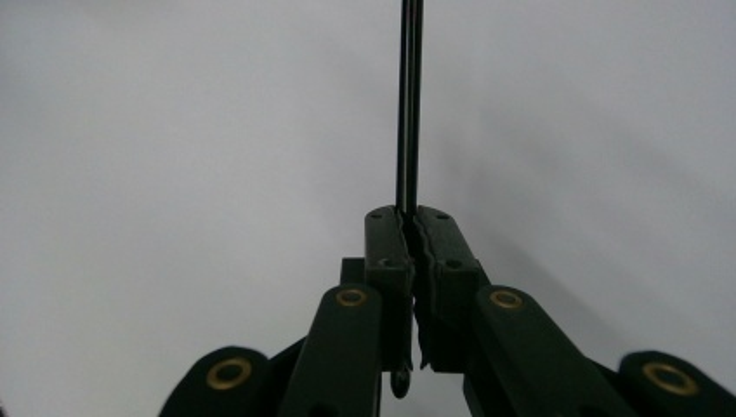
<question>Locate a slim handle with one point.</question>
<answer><408, 105></answer>
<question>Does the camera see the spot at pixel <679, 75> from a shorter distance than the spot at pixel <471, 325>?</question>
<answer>no</answer>
